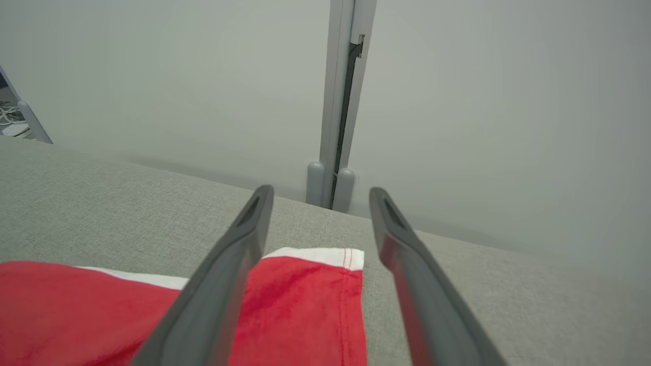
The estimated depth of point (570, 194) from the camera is 440 millimetres.
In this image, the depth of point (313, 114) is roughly 483 millimetres.
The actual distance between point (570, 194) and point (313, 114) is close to 501 millimetres.
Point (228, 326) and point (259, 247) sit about 26 millimetres from each other.
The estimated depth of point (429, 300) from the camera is 62 millimetres.
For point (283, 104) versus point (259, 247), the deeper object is point (283, 104).
